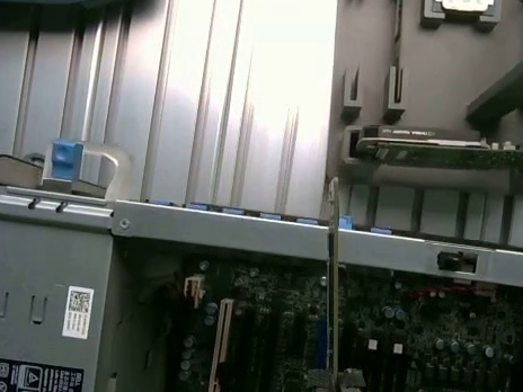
Q1. Sanity check: how long is the blue plastic latch at (x=67, y=156) really? [cm]
A1. 2.0 centimeters

Q2. How wide does the blue plastic latch at (x=67, y=156) measure? [cm]
A2. 1.4 centimeters

